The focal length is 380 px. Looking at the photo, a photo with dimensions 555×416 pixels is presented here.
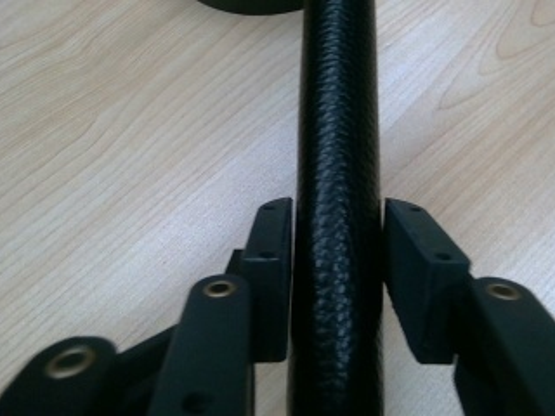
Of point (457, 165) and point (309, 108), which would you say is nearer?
point (309, 108)

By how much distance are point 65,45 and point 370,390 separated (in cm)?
25.8

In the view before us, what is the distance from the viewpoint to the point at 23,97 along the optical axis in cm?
22.9

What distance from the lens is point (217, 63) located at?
0.22 m

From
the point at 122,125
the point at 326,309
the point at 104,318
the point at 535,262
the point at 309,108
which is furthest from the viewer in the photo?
the point at 122,125

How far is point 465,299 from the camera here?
0.07 metres

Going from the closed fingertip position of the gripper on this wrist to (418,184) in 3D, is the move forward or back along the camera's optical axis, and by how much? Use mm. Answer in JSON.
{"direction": "forward", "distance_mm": 66}

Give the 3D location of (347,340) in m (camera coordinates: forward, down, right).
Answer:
(0.083, 0.030, 0.016)

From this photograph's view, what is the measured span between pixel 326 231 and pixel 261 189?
0.10 metres

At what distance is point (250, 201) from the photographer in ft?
0.62

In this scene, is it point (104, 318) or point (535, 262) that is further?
point (104, 318)

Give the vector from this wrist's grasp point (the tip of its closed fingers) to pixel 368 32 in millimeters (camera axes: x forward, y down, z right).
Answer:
(9, -65, 13)

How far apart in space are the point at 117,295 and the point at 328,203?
0.13m

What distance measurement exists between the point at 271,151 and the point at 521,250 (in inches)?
5.00

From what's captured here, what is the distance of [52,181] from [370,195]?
0.18 meters

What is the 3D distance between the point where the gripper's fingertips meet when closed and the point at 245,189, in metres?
0.09

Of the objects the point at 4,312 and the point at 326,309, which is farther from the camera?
the point at 4,312

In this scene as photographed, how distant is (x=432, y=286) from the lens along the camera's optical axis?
0.07m

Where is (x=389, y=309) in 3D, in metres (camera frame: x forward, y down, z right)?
(0.162, 0.045, 0.049)

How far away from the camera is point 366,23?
12.3cm

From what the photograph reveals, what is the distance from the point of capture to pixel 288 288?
85 millimetres

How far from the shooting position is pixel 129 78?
0.731 feet

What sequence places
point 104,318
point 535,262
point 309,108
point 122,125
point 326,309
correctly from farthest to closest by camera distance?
point 122,125 > point 104,318 > point 535,262 > point 309,108 > point 326,309

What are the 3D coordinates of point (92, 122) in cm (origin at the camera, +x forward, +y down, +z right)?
(21.7, -4.8, -10.3)

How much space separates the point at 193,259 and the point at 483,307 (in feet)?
0.47

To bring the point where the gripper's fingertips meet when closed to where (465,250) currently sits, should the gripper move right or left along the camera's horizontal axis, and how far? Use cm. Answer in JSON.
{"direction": "right", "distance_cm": 6.9}

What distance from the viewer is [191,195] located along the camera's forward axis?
194 mm
